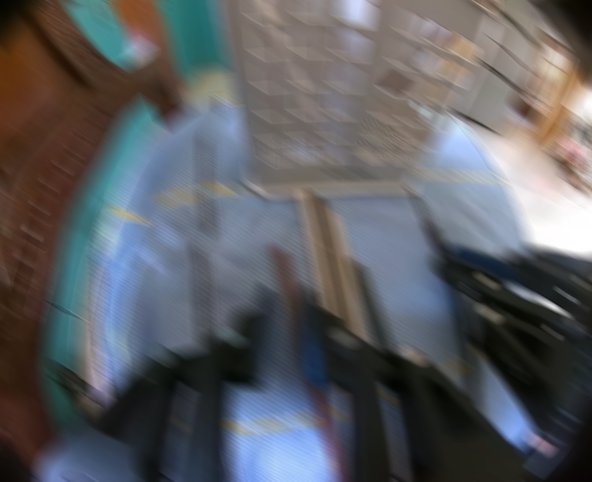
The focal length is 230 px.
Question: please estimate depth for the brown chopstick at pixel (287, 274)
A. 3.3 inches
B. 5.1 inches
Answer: B. 5.1 inches

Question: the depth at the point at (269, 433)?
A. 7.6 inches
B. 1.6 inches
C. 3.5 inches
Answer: C. 3.5 inches

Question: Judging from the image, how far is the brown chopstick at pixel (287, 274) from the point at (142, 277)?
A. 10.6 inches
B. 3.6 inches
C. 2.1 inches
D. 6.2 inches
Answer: B. 3.6 inches

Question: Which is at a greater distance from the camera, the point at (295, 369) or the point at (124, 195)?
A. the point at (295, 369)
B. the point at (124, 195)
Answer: B. the point at (124, 195)

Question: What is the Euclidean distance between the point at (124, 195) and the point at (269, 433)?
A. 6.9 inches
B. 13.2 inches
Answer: A. 6.9 inches

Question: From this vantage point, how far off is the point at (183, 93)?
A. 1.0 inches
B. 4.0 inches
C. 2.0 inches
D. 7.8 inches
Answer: D. 7.8 inches

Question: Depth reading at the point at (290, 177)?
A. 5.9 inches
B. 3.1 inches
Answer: A. 5.9 inches

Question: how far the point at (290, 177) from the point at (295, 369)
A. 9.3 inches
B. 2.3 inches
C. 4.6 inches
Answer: C. 4.6 inches

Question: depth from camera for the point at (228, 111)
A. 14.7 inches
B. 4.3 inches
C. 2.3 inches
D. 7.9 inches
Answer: D. 7.9 inches

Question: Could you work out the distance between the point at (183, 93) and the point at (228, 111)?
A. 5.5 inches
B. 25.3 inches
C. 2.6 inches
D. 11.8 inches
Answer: C. 2.6 inches

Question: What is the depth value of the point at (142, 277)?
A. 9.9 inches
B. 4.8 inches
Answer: B. 4.8 inches

